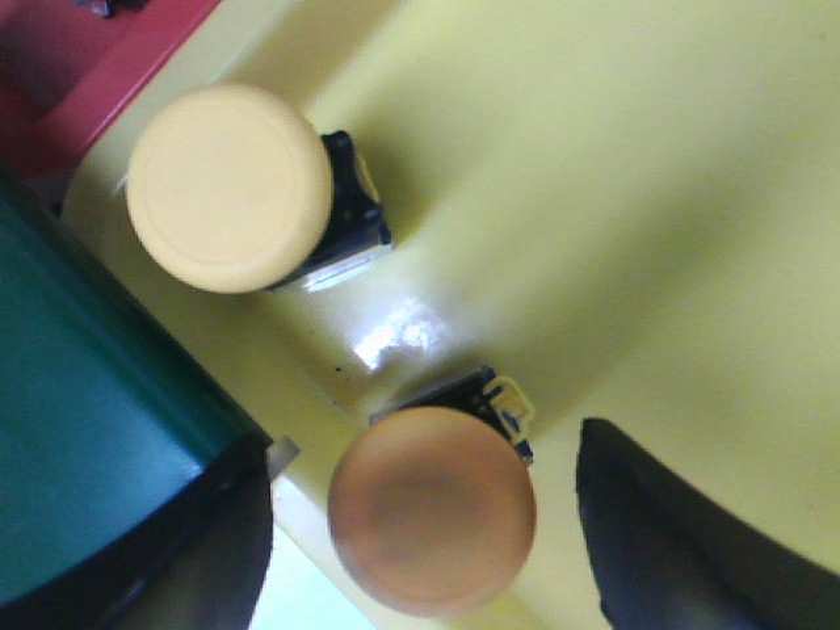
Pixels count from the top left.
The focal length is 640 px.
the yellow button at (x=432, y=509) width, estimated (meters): 0.04
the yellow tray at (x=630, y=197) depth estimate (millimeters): 187
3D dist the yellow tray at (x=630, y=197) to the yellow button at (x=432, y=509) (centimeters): 12
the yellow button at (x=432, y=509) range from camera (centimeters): 11
